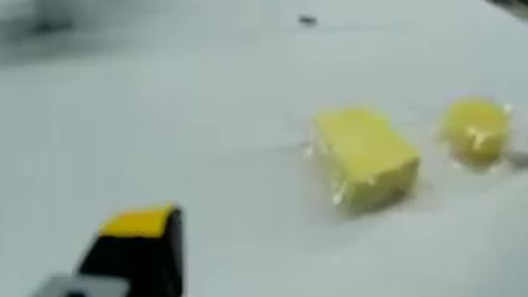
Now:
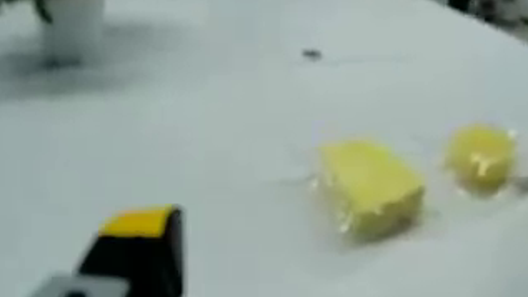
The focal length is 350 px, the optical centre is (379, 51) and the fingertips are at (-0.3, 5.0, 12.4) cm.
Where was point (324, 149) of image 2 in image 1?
[319, 117]
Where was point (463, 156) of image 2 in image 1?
[459, 128]
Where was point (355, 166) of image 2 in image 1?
[351, 134]
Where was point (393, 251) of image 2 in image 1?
[388, 222]
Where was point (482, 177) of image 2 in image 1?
[477, 150]
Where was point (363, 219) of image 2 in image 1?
[357, 189]
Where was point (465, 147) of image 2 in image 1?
[461, 119]
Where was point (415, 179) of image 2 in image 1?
[410, 150]
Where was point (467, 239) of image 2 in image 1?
[461, 213]
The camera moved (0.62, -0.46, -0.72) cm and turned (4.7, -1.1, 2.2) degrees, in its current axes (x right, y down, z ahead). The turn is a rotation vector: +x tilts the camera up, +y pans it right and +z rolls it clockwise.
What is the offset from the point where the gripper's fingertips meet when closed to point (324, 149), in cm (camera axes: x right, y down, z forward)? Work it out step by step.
Same point in image 1: (319, 117)
Lens distortion: small
Without the rotation = (319, 117) rotated by (-4.7, 1.1, -2.2) degrees = (328, 149)
Shift in x = 328 − 324 = 4 px, too small to triangulate
Depth by eye ≈ 32.2 cm
Right of the camera ≈ -5.2 cm
Down from the camera ≈ 9.2 cm
Offset = (right, down, depth) − fingertips = (-5.2, 9.2, 32.2) − (-0.3, 5.0, 12.4) = (-4.9, 4.2, 19.8) cm
Would closing now pinch that exact spot? no
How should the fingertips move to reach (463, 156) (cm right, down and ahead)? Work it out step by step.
Same point in image 1: (459, 128)
Lens distortion: small
Without the rotation = (459, 128) rotated by (-4.7, 1.1, -2.2) degrees = (471, 156)
Shift in x = 471 − 463 = 8 px, too small to triangulate
Depth by eye ≈ 35.9 cm
Right of the camera ≈ 9.2 cm
Down from the camera ≈ 11.2 cm
Offset = (right, down, depth) − fingertips = (9.2, 11.2, 35.9) − (-0.3, 5.0, 12.4) = (9.5, 6.2, 23.5) cm
Would closing now pinch that exact spot? no
